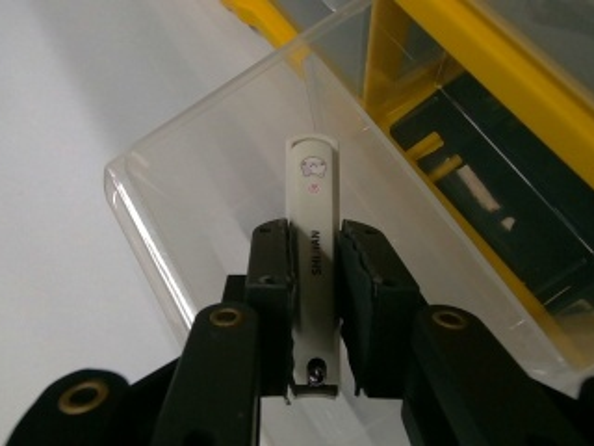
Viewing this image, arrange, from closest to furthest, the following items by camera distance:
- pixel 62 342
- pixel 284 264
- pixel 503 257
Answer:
pixel 284 264
pixel 503 257
pixel 62 342

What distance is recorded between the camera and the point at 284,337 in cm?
7.6

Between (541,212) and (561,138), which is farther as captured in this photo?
(541,212)

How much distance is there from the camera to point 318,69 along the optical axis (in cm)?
12.8

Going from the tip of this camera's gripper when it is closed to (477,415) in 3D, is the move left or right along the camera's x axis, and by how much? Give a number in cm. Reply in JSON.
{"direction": "right", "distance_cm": 2.0}

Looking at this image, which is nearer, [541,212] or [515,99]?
[515,99]

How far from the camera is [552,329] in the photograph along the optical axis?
0.161 metres

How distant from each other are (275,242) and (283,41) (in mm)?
171

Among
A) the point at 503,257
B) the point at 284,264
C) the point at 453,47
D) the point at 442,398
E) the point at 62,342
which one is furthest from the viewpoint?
the point at 62,342

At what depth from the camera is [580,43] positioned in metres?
0.093

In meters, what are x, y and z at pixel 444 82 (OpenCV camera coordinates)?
(0.073, -0.069, 0.204)

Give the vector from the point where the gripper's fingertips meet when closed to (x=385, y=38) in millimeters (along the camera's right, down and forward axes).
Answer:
(30, -76, 36)

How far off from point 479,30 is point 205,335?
0.096 meters

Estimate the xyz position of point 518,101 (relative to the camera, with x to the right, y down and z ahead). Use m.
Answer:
(0.054, -0.030, 0.102)

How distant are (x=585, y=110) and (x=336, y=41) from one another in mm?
78

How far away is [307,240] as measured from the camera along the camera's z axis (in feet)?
0.308

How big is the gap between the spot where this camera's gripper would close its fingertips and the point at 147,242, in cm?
4.6

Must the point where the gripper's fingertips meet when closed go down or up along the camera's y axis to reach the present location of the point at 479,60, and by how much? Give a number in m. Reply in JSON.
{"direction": "up", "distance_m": 0.050}

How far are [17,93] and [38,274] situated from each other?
0.132m

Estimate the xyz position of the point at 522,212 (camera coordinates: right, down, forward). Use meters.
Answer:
(0.099, -0.004, 0.183)

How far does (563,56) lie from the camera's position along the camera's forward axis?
94 millimetres

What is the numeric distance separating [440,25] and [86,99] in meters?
0.232

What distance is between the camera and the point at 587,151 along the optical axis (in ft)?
0.308

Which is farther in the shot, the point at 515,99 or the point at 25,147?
the point at 25,147

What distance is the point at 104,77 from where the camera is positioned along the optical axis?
26.0 cm

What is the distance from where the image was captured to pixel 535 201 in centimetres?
18.3

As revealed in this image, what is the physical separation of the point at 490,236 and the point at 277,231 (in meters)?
0.125
